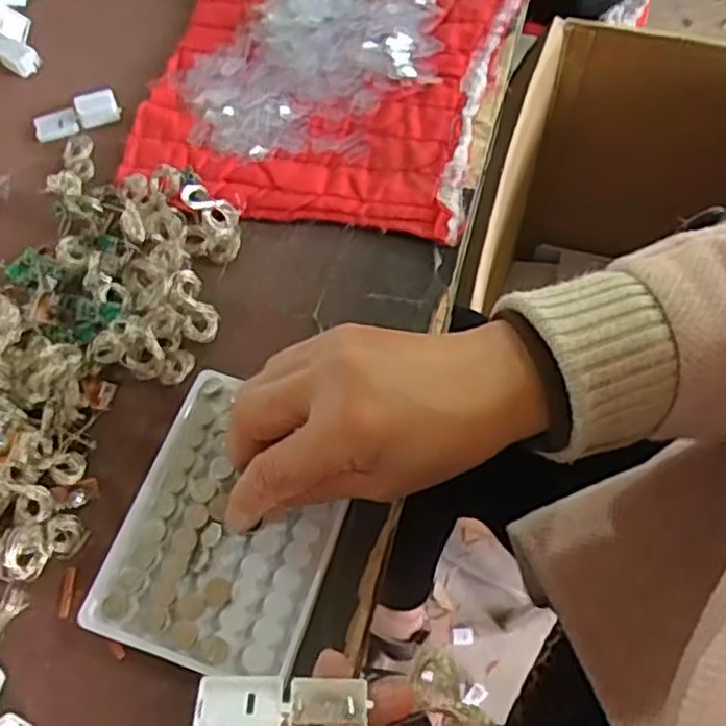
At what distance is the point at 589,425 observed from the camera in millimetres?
299

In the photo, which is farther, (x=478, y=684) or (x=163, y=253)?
(x=478, y=684)

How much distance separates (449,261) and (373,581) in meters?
0.183

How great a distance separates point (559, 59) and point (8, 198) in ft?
2.172

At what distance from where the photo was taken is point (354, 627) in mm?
319

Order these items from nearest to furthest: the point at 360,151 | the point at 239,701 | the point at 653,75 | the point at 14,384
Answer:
1. the point at 239,701
2. the point at 14,384
3. the point at 360,151
4. the point at 653,75

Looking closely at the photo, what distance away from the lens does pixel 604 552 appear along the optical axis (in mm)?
398

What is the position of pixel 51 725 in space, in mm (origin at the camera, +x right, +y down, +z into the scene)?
(-133, 154, 307)

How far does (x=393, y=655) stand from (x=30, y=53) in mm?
709

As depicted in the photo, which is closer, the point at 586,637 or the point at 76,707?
the point at 76,707

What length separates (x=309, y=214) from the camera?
0.429 m

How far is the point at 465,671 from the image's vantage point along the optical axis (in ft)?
3.143

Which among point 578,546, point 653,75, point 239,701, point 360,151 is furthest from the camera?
point 653,75

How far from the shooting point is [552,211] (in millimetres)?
1062

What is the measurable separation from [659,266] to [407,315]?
0.435 feet

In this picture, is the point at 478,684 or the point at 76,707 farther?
the point at 478,684

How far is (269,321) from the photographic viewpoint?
398mm

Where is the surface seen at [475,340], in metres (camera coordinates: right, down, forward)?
(0.049, -0.010, 0.313)

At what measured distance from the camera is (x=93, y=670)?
31.8 centimetres

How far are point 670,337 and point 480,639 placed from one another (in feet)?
2.577

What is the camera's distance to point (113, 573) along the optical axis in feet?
1.058

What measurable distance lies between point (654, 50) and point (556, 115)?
0.439 feet

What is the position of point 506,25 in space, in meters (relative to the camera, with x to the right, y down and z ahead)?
(0.100, -0.236, 0.504)
